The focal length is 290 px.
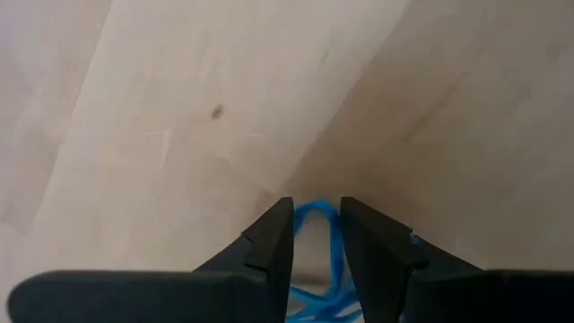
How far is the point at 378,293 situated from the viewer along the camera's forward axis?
0.238 ft

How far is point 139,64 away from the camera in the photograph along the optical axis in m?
0.110

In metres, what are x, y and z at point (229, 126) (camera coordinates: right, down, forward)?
(-0.023, -0.014, 0.110)

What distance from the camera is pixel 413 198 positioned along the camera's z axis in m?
0.104

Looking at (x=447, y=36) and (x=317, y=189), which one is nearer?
(x=447, y=36)

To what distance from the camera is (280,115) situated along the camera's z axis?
10.5cm

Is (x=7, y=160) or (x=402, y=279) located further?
(x=7, y=160)

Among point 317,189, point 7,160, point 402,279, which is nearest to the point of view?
point 402,279

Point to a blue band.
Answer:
(320, 242)

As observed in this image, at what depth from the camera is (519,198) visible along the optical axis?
0.321 ft

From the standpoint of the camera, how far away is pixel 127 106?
0.115 meters

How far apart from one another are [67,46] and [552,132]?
0.176m

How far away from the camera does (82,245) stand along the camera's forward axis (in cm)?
13.8

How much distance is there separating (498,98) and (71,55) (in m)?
0.156

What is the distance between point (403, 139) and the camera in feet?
0.328

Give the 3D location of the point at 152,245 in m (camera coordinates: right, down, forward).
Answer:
(-0.062, 0.037, 0.130)

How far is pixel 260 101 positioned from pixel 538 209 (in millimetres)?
103

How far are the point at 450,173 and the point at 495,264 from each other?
0.128 ft
